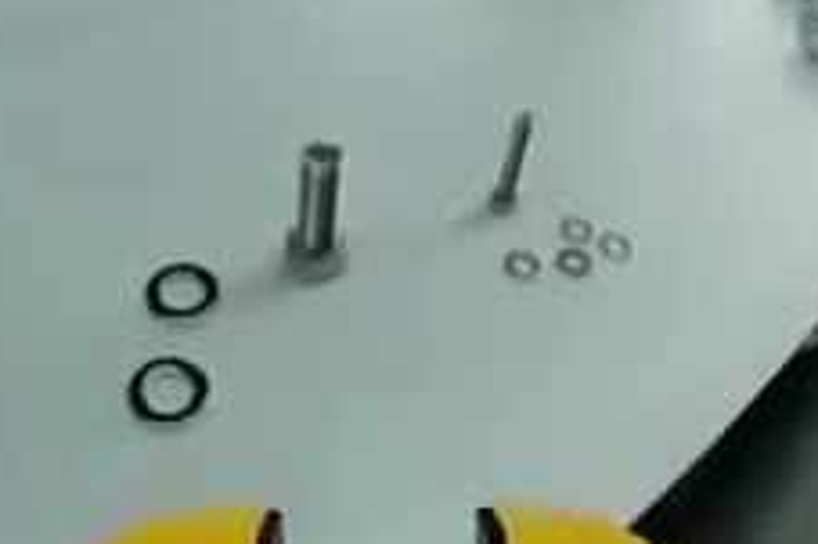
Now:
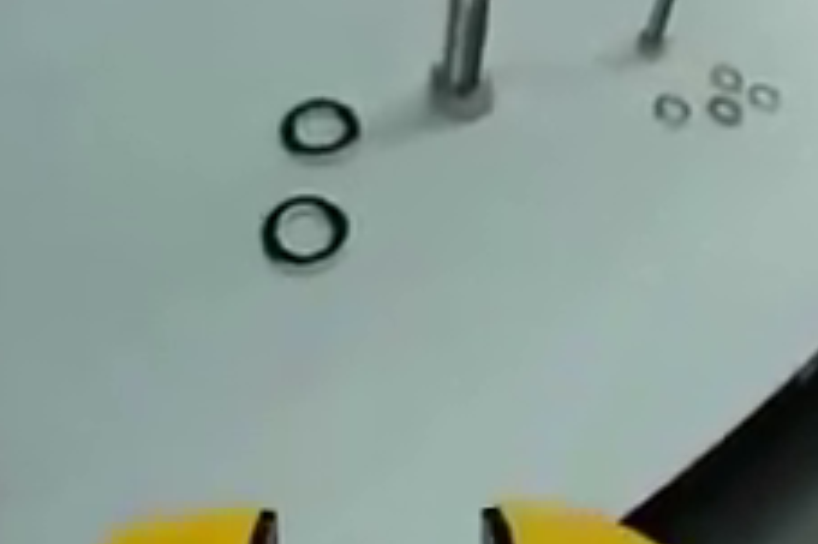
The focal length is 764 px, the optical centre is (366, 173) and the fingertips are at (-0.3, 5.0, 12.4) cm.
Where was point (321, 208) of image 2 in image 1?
[183, 369]
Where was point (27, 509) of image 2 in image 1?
out of view
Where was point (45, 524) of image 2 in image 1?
out of view
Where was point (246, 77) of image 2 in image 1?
[114, 237]
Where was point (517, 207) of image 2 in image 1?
[369, 365]
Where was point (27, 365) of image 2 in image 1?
out of view
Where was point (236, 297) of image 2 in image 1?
[100, 454]
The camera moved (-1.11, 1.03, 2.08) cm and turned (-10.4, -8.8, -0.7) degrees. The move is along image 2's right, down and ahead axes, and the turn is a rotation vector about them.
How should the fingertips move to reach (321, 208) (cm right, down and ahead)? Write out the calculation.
Same point in image 1: (183, 369)
Lens distortion: too large to triangulate
Depth: about 31.9 cm
Right of the camera = (x - centre x) * depth / focal length = (321 - 366) * 31.9 / 764 = -1.9 cm
Down from the camera = (y - centre y) * depth / focal length = (208 - 173) * 31.9 / 764 = 1.5 cm
From the fingertips = (right, down, depth) - fingertips = (-1.9, 1.5, 31.9) - (-0.3, 5.0, 12.4) = (-1.6, -3.5, 19.5) cm
Between the fingers? no
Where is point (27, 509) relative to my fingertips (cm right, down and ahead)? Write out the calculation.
Same point in image 1: out of view, so can't triangulate
Depth: about 23.8 cm
Right of the camera: about -12.3 cm
Down from the camera: about 12.2 cm
From the fingertips = (right, down, depth) - fingertips = (-12.3, 12.2, 23.8) - (-0.3, 5.0, 12.4) = (-12.0, 7.2, 11.4) cm
Between the fingers? no
